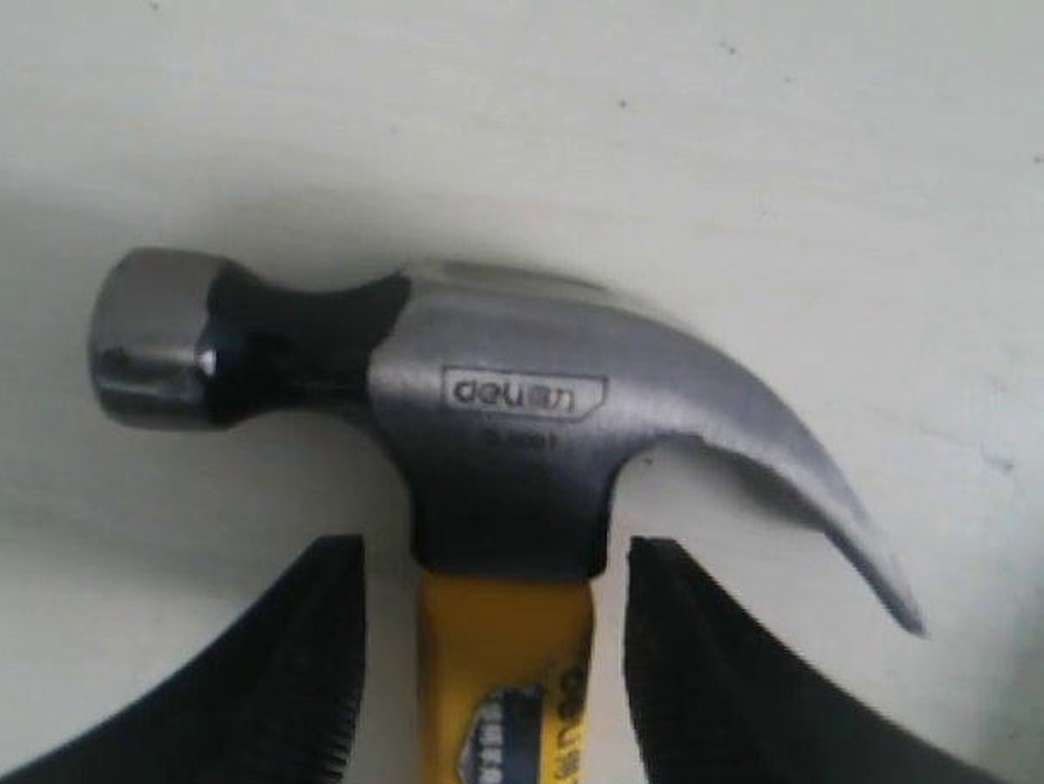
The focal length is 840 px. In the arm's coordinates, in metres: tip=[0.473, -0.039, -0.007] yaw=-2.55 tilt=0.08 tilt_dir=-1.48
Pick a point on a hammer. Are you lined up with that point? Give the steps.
Hammer: at (508, 386)
Going straight down, the gripper lands at: (504, 598)
Offset right in the picture ≈ 0.000 m
Offset up in the picture ≈ 0.035 m
Picture right, in the arm's axes = (cos(yaw), sin(yaw)) = (cos(-2.55), sin(-2.55)) = (-0.830, -0.558)
Picture up, in the arm's axes = (-sin(yaw), cos(yaw)) = (0.558, -0.830)
Move = offset right × picture right + offset up × picture up = 0.000 × (-0.830, -0.558) + 0.035 × (0.558, -0.830) = (0.020, -0.029) m
Target = tip + move = (0.473, -0.039) + (0.020, -0.029) = (0.493, -0.068) m
Distance to move = √(0.020² + (-0.029)²) = 0.035 m
Lined up (within 0.02 m)? 0.035 ≥ 0.02, so no
